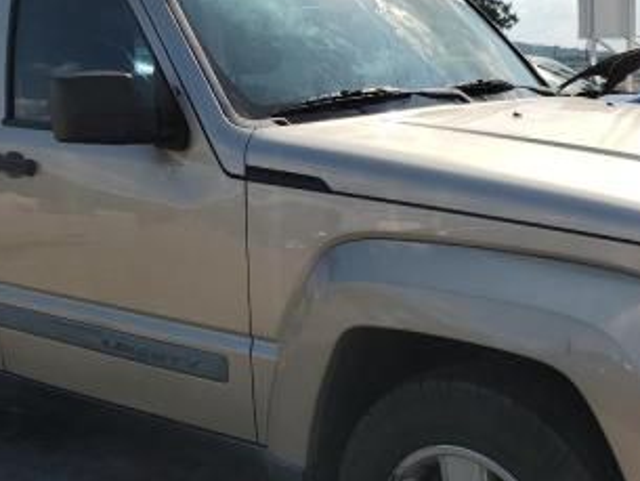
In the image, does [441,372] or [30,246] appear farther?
[30,246]

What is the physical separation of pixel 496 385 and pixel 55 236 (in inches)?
69.6

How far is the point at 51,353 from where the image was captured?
4.06 metres

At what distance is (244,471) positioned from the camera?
4.66 m

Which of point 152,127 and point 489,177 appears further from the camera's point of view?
point 152,127

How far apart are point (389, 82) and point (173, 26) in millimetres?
700

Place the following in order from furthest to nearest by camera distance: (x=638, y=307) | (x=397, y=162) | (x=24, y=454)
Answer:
1. (x=24, y=454)
2. (x=397, y=162)
3. (x=638, y=307)

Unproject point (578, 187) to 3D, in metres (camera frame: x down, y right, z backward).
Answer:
(-0.12, 0.60, -2.69)

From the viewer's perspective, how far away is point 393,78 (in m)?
3.79

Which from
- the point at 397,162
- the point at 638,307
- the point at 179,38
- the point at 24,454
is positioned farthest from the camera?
the point at 24,454

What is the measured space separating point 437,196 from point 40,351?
6.03 ft

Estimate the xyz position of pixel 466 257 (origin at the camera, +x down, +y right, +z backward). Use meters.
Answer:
(0.04, 0.35, -2.80)

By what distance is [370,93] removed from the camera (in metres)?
3.62

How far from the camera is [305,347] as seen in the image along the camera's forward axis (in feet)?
10.3

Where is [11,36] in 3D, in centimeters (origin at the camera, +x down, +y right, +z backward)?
(-70, -107, -416)

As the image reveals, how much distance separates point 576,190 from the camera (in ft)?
8.79

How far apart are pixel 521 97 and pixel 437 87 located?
38 cm

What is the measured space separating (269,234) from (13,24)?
1.50 metres

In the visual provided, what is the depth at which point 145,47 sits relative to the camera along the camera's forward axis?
3.65 meters

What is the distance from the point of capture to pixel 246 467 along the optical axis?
4.73 m

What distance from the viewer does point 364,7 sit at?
4.00 metres

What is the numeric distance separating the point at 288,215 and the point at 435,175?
0.48 meters

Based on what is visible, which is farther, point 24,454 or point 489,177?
point 24,454
